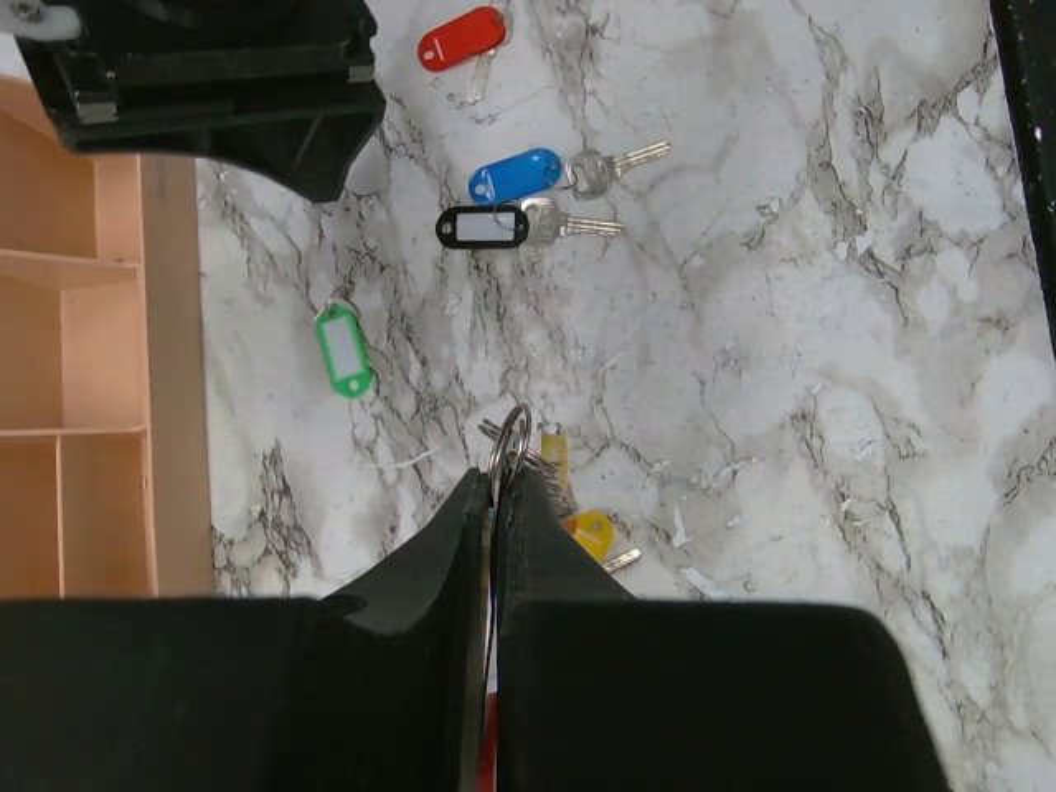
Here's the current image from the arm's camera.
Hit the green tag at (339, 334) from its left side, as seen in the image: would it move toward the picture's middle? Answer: Yes.
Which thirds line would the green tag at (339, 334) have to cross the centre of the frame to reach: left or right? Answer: Right.
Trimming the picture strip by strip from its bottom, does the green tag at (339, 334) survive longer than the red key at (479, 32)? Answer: No.
